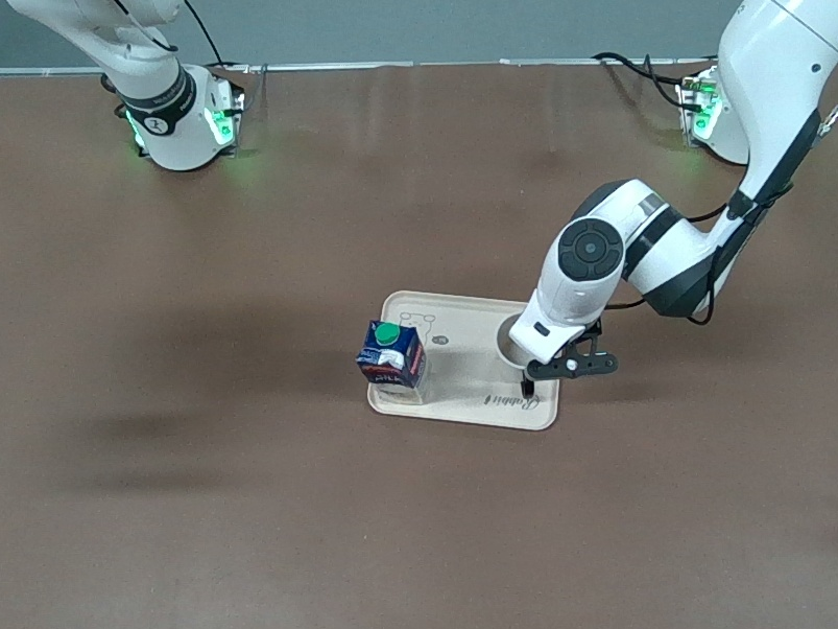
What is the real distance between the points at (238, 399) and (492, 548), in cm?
47.5
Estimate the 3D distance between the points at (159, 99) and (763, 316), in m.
1.065
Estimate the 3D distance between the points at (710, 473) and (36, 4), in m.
1.185
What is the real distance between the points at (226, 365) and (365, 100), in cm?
57.9
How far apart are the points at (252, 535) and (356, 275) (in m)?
0.466
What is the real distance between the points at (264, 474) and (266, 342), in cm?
22.9
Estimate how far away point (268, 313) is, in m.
1.182
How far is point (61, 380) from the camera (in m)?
1.142
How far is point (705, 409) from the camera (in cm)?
110.0
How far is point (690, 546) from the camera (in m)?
1.029
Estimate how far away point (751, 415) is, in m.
1.100
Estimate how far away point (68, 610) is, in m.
1.015
